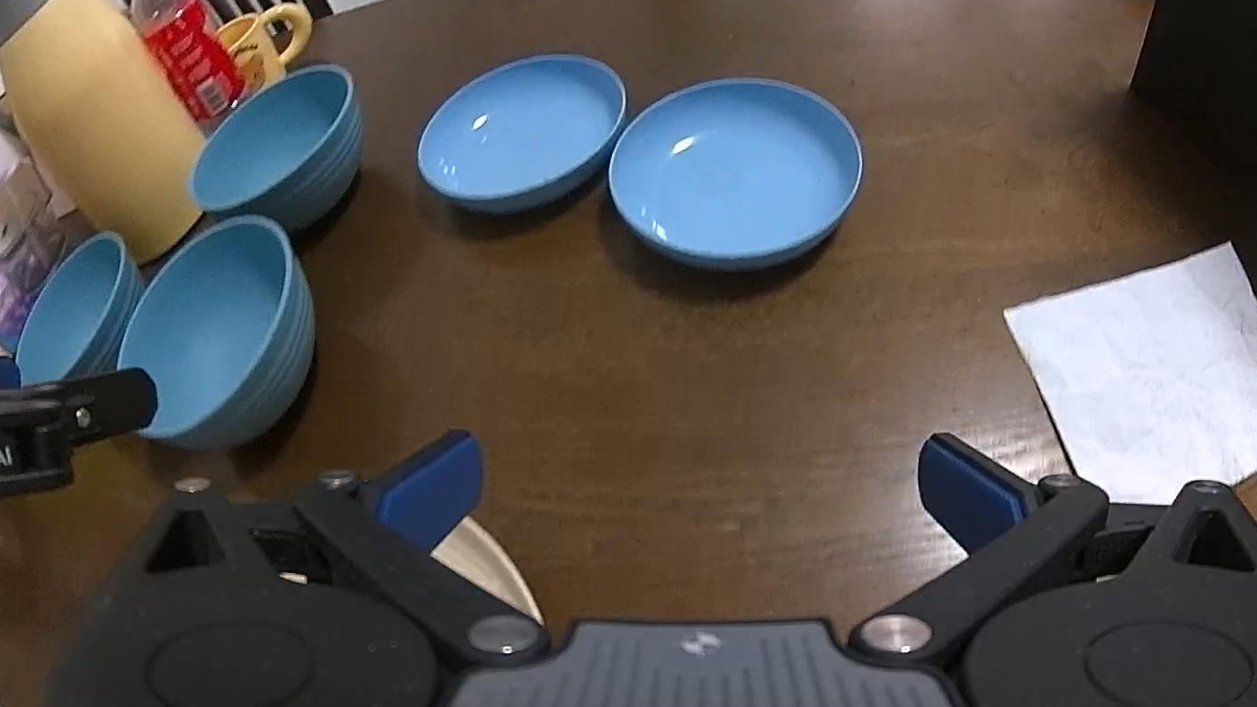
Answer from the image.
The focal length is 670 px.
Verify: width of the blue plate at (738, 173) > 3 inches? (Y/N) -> Y
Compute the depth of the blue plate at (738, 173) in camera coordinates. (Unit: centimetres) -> About 39.9 centimetres
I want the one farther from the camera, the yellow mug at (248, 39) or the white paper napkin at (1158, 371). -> The yellow mug
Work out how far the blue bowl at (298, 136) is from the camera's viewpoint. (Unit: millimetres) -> About 459 millimetres
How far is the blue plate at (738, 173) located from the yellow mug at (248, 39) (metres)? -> About 0.511 metres
